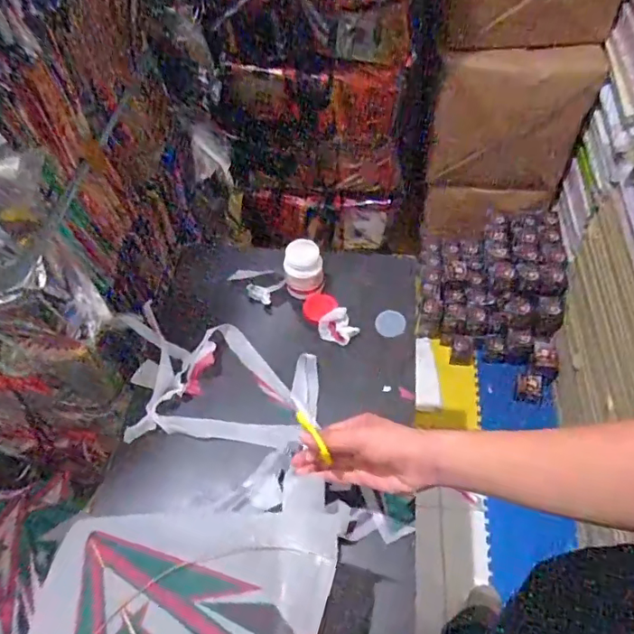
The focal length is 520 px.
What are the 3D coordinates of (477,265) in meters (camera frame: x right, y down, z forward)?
(0.481, -0.153, 1.545)

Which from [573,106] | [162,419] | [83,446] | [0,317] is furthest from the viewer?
[573,106]

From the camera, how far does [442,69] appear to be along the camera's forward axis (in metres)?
1.159

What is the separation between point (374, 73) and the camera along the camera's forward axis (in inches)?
44.87

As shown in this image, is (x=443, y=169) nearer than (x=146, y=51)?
No

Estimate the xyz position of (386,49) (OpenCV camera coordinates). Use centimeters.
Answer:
(15.0, -57.5, 110.7)

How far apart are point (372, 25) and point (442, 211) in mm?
615

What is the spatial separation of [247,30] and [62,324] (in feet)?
2.302

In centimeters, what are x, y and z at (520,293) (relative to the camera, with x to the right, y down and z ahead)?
(54.4, -6.4, 137.7)

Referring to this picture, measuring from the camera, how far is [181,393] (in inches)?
27.93

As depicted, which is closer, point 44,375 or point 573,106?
point 44,375

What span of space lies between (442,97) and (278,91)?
1.296ft

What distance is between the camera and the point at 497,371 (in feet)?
4.763

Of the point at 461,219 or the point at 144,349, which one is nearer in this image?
the point at 144,349

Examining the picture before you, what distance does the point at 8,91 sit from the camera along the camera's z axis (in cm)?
69.3

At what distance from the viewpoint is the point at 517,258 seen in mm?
1397

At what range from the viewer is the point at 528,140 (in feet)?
4.381

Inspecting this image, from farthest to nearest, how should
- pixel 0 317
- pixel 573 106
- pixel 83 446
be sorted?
pixel 573 106 > pixel 83 446 > pixel 0 317

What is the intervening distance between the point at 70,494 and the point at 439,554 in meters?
0.842

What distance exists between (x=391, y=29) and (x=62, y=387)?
937mm

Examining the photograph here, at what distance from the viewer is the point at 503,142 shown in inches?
53.10

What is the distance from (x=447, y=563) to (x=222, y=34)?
4.275ft

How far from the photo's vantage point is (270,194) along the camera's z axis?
1.444 meters
